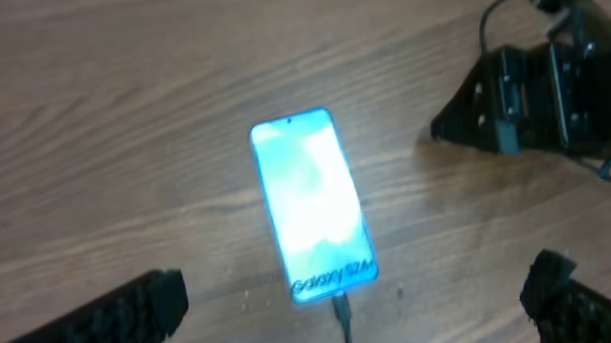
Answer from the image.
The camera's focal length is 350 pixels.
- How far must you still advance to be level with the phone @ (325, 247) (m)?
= 0.163
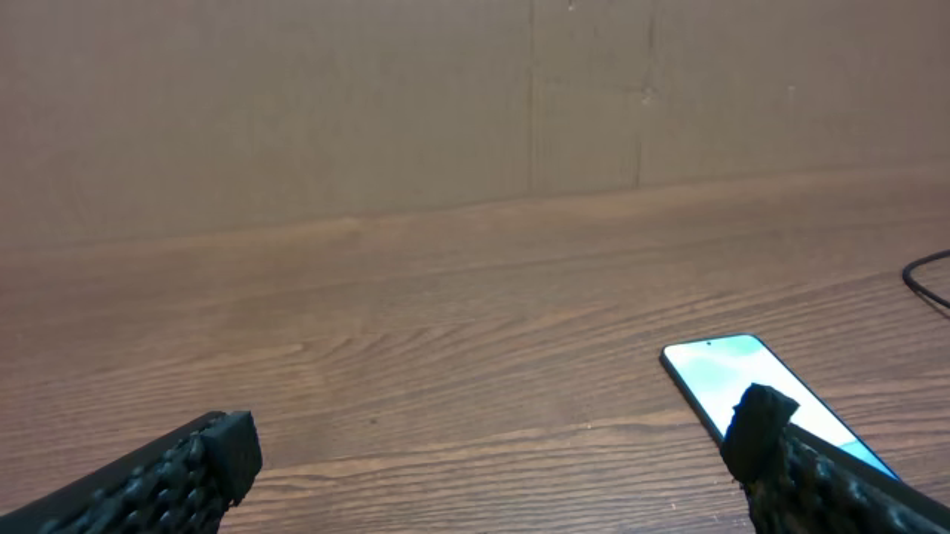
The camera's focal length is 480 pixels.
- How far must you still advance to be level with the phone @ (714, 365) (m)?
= 0.202
